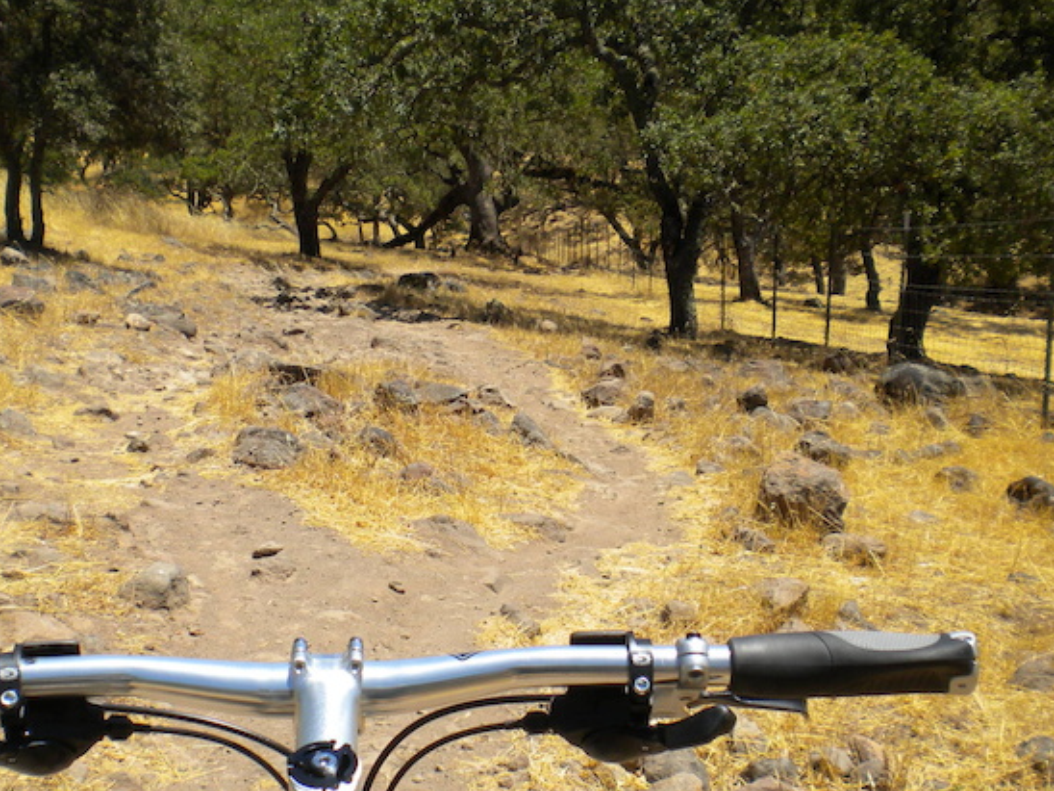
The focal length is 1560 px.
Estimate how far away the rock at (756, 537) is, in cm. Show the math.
Edges: (732, 533), (775, 546)
Physical size ≈ 16.3 cm
Size in pixels = √((775 - 732)² + (546 - 533)²) = 45 px
Distance = focal length × physical size / size in pixels = 1560 × 16.3 / 45 = 565.1 cm
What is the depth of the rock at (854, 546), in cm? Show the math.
Edges: (821, 541), (887, 554)
Physical size ≈ 25.8 cm
Size in pixels = √((887 - 821)² + (554 - 541)²) = 67 px
Distance = focal length × physical size / size in pixels = 1560 × 25.8 / 67 = 600.7 cm
